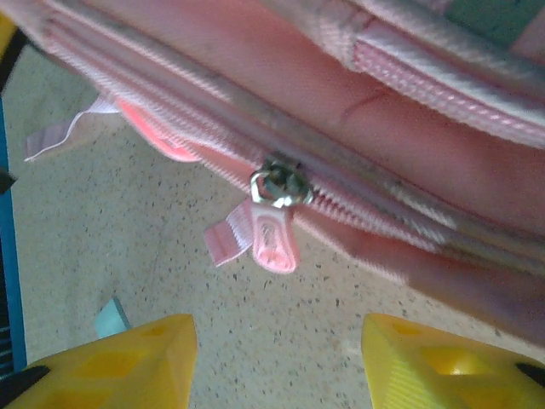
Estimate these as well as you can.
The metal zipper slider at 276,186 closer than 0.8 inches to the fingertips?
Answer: No
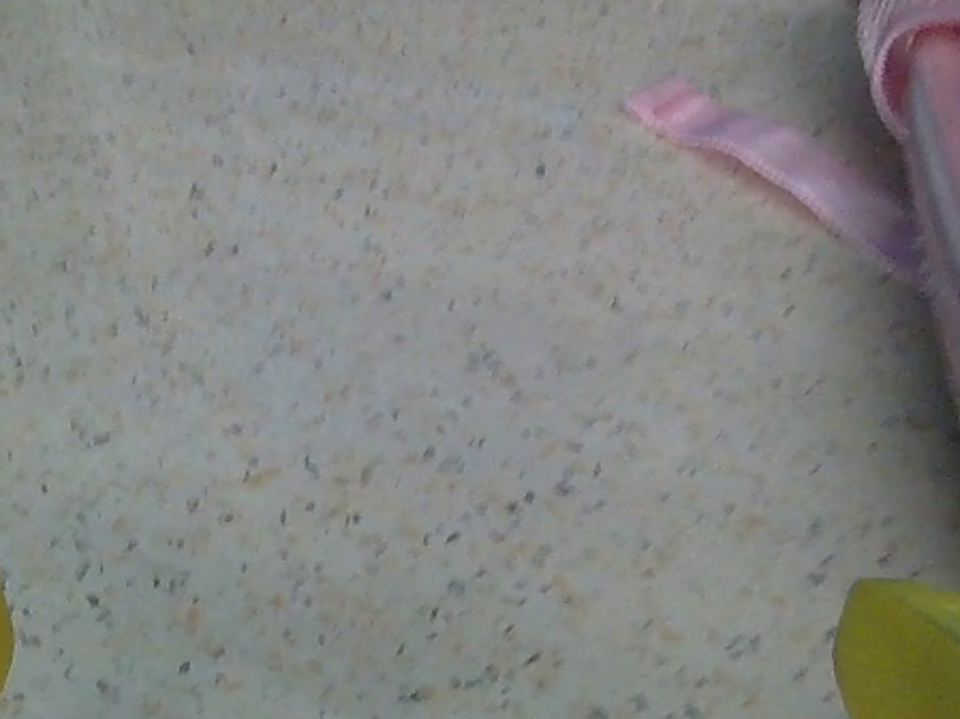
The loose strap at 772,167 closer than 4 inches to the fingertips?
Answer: No
